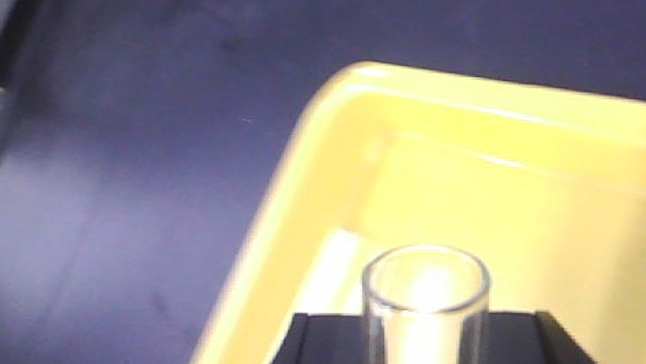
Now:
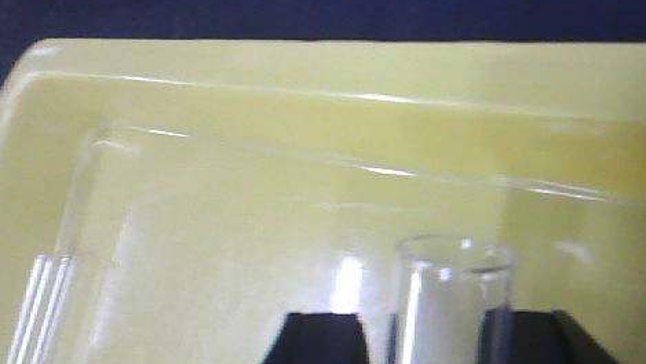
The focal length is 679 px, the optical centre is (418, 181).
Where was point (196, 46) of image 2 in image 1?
[533, 90]
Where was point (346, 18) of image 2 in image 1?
[642, 86]
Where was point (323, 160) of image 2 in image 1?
[612, 192]
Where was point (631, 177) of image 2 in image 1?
out of view
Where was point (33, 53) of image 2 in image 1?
[358, 71]
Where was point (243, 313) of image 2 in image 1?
[517, 299]
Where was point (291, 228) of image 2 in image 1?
[573, 240]
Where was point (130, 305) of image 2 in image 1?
hidden
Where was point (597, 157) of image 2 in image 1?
out of view
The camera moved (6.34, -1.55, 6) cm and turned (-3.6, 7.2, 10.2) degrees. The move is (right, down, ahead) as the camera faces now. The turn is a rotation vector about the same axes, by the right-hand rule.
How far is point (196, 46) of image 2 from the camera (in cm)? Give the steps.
Same point in image 1: (533, 90)
Lens distortion: small
Corrected for the turn = (533, 90) rotated by (3.6, -7.2, -10.2) degrees = (426, 36)
Disparity in x = 426 - 196 = 230 px
Pixels from centre = 426 - 418 = 8 px
Depth = (focal length · move right - pixels from centre · move ahead) / disparity = (679 · 6.34 - 8 · 6) / 230 = (4304.86 - 48) / 230 = 4256.86 / 230 = 18.5 cm
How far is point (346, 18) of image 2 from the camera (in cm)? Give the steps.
Same point in image 1: (642, 86)
Lens distortion: small
Corrected for the turn = (642, 86) rotated by (3.6, -7.2, -10.2) degrees = (530, 16)
Disparity in x = 530 - 346 = 184 px
Pixels from centre = 530 - 418 = 112 px
Depth = (focal length · move right - pixels from centre · move ahead) / disparity = (679 · 6.34 - 112 · 6) / 184 = (4304.86 - 672) / 184 = 3632.86 / 184 = 19.7 cm
